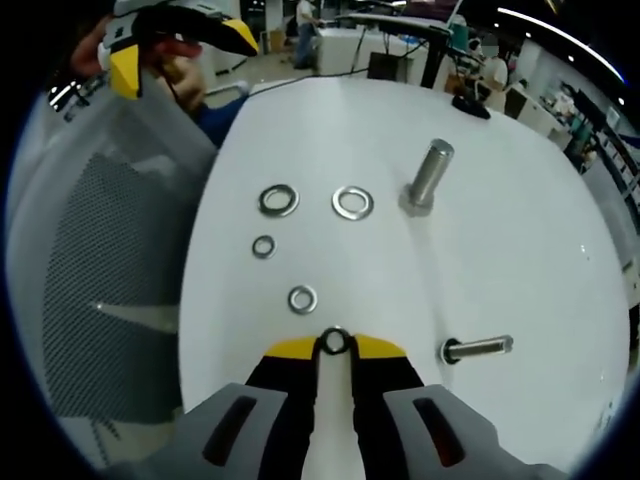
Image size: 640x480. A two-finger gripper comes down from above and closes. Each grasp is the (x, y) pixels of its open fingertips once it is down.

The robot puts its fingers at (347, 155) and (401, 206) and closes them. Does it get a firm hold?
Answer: No

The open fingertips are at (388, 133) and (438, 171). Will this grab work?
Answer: No

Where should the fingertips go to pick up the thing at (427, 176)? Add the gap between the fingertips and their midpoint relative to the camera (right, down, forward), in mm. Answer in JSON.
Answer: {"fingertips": [[401, 155], [458, 198]], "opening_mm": 58, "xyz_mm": [79, -53, 145]}

